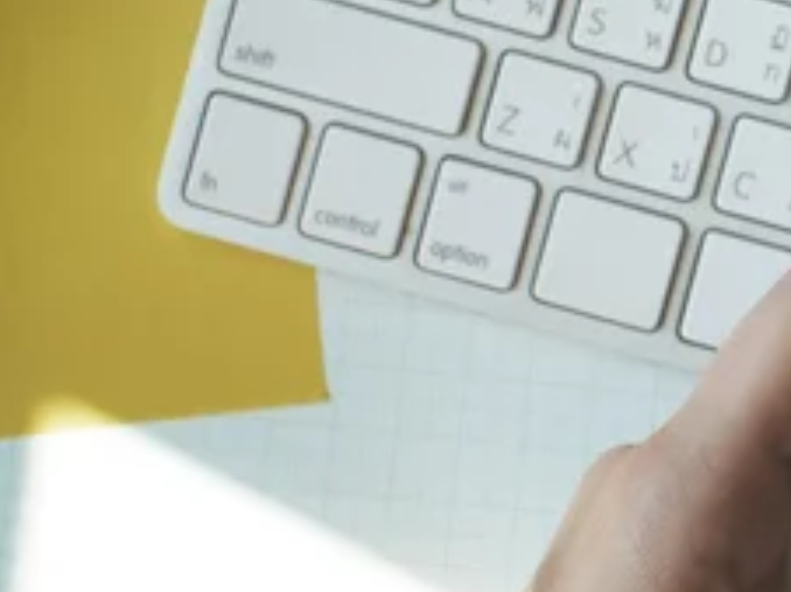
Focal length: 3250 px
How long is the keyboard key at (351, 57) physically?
0.039 m

